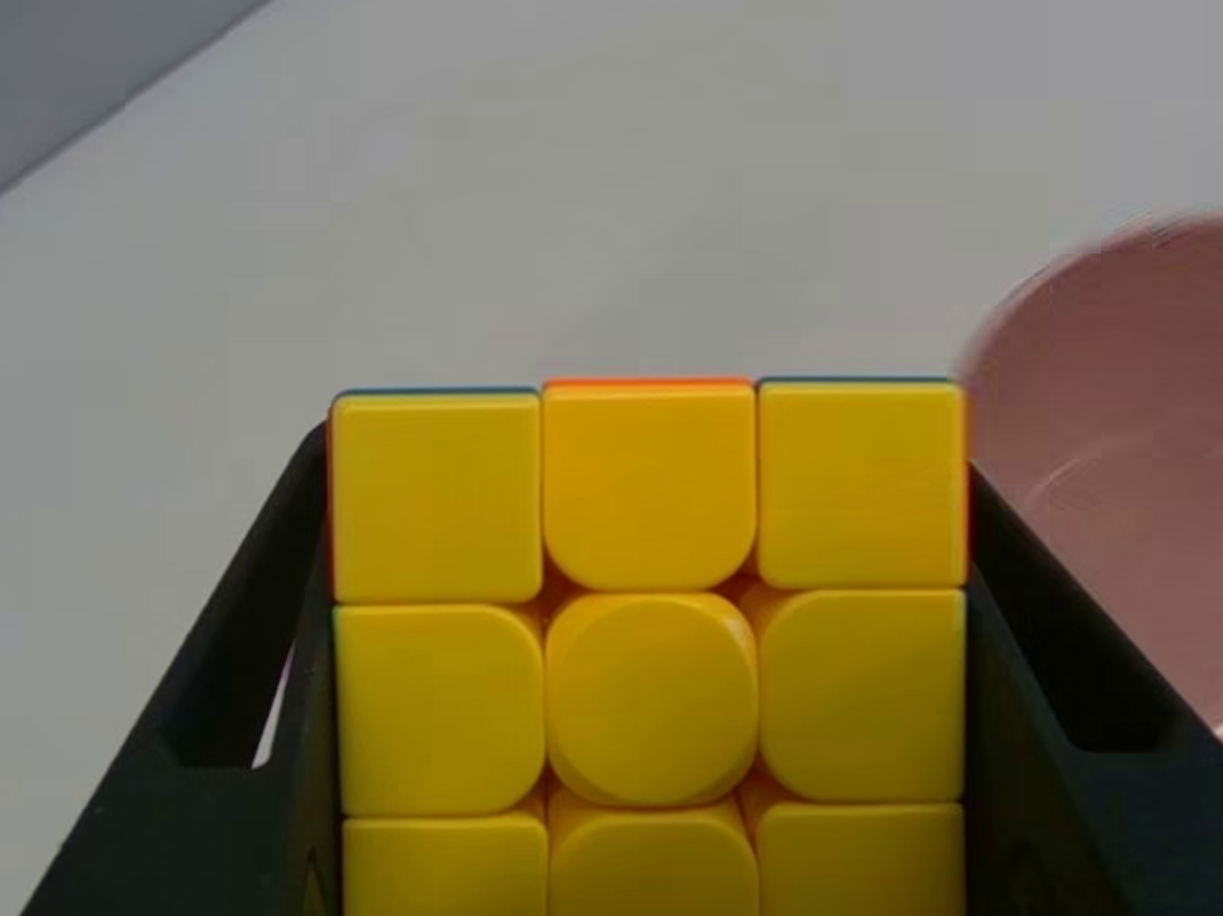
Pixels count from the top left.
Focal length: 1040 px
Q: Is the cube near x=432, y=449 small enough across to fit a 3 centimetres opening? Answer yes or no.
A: Yes.
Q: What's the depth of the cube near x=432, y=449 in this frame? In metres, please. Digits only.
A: 0.098
